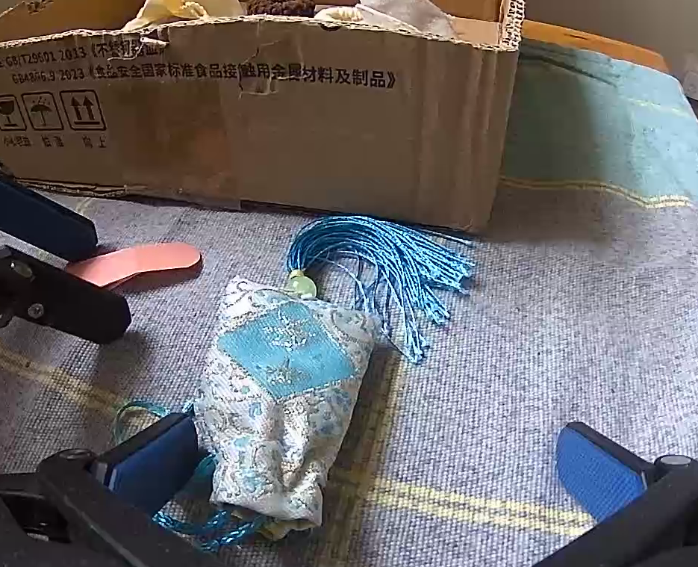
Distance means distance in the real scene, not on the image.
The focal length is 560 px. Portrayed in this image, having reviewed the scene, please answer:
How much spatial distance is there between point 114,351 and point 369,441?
0.299 ft

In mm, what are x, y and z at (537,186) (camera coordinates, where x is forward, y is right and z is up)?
(234, 83, 43)

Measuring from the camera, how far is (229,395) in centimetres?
13.7

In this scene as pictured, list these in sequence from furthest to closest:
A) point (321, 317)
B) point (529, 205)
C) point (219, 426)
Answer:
1. point (529, 205)
2. point (321, 317)
3. point (219, 426)

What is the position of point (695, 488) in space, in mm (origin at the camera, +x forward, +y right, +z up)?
(74, 56, -33)

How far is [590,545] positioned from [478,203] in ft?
0.48

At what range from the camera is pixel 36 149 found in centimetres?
22.5

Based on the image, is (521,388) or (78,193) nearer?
(521,388)

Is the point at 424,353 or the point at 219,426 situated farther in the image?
the point at 424,353

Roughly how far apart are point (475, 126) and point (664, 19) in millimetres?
1151

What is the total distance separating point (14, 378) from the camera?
16.8 cm

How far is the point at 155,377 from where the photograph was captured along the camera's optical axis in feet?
0.56

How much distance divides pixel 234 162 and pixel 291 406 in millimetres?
107

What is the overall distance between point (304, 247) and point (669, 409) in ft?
0.46

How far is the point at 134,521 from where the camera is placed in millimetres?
71

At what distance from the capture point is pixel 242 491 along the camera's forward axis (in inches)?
4.67

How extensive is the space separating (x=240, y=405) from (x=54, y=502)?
6.3cm

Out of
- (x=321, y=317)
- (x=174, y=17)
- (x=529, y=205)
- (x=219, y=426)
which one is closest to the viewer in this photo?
(x=219, y=426)

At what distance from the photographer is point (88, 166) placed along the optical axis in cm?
22.7

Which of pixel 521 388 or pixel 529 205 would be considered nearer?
pixel 521 388

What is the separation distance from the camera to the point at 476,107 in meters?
0.17

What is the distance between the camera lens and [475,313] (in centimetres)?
18.7

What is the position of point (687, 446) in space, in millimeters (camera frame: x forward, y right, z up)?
(140, 101, -49)
